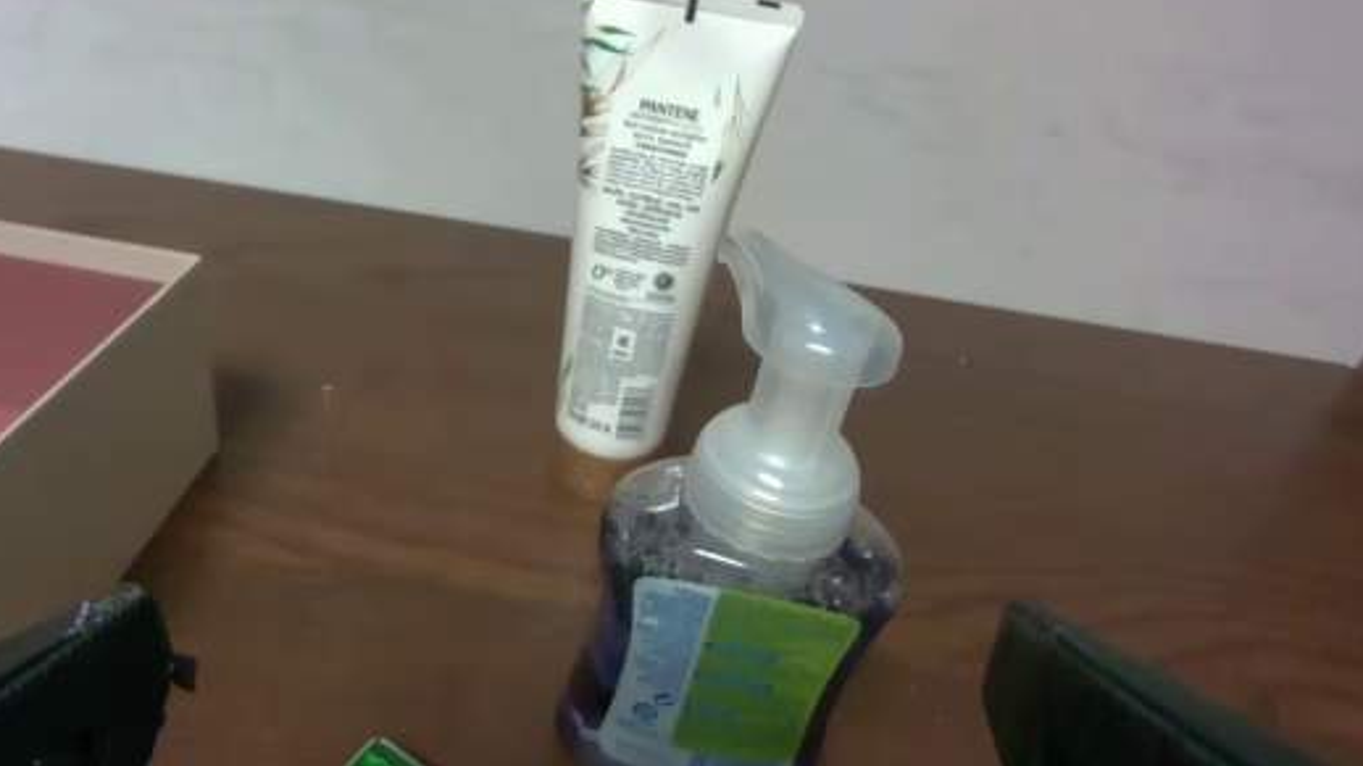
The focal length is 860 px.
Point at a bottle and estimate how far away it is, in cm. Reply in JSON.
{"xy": [751, 564], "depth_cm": 20.2}
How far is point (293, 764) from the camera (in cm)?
25.5
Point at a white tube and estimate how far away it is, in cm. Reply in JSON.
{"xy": [688, 46], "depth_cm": 29.3}
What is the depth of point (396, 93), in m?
0.57
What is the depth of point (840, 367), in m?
0.18
